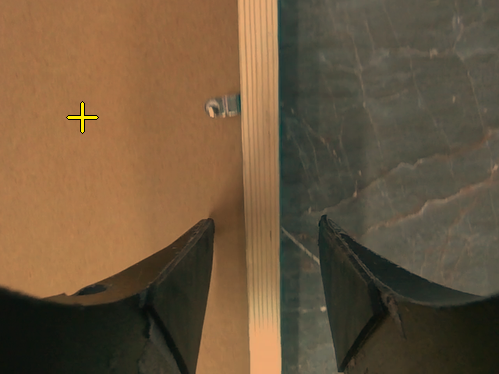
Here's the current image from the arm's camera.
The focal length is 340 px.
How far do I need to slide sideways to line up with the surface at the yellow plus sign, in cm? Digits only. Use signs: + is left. +8.3
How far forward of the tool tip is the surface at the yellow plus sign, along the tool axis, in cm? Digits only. 3.9
